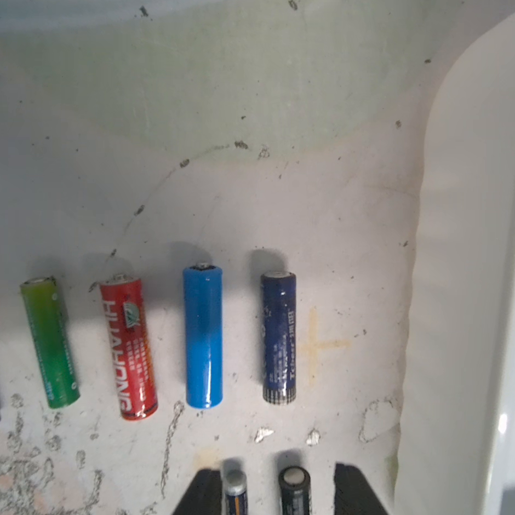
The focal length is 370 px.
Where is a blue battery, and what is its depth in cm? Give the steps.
Location: (202, 278)
Endpoints: (202, 263), (203, 408)
Apparent size = √((203 - 202)² + (408 - 263)²) = 145 px
Actual size ≈ 5.0 cm
Depth = focal length · actual size / apparent size = 370 · 5.0 / 145 = 12.8 cm
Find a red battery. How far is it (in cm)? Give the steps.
Location: (122, 291)
Endpoints: (119, 275), (139, 419)
Apparent size = √((139 - 119)² + (419 - 275)²) = 145 px
Actual size ≈ 4.9 cm
Depth = focal length · actual size / apparent size = 370 · 4.9 / 145 = 12.5 cm
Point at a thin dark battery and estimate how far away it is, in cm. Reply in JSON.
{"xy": [235, 490], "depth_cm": 14.9}
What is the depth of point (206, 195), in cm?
13.5
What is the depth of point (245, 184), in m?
0.137
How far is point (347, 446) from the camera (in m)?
0.166
